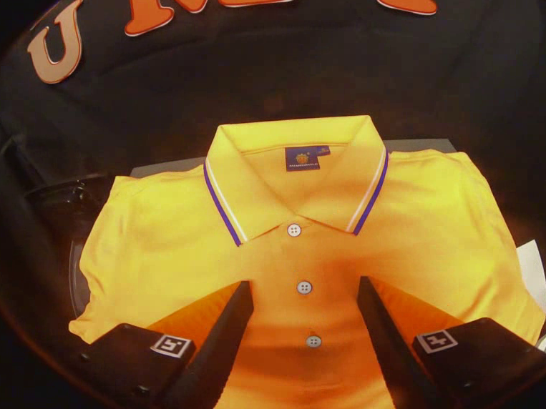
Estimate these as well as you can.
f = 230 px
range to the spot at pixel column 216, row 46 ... 41 cm
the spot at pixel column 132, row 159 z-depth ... 72 cm
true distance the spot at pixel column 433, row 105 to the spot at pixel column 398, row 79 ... 20 cm
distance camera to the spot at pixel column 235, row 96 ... 56 cm
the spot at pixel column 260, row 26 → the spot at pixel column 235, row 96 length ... 24 cm
